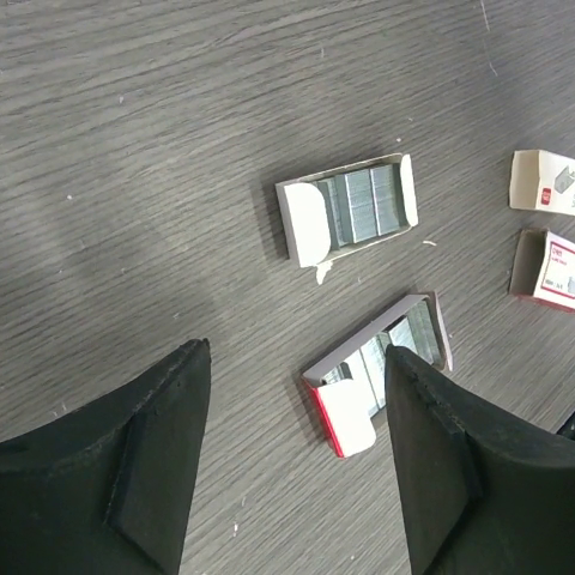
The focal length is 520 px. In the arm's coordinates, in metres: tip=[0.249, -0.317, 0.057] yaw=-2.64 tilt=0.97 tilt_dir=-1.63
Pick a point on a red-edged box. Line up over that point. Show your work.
Red-edged box: at (556, 264)
Where the gripper would land: (223, 332)
Offset right in the image ≈ 0.198 m
Offset up in the image ≈ 0.019 m
Image right, in the arm's axes = (cos(yaw), sin(yaw)) = (cos(-2.64), sin(-2.64)) = (-0.877, -0.481)
Image up, in the arm's axes = (-sin(yaw), cos(yaw)) = (0.481, -0.877)
Move = offset right · image right + offset up · image up = 0.198 · (-0.877, -0.481) + 0.019 · (0.481, -0.877) = (-0.165, -0.112) m
Target = tip + move = (0.249, -0.317) + (-0.165, -0.112) = (0.084, -0.429) m
Distance to move = √((-0.165)² + (-0.112)²) = 0.199 m
Lined up to begin with (within 0.02 m)? 0.199 ≥ 0.02, so no
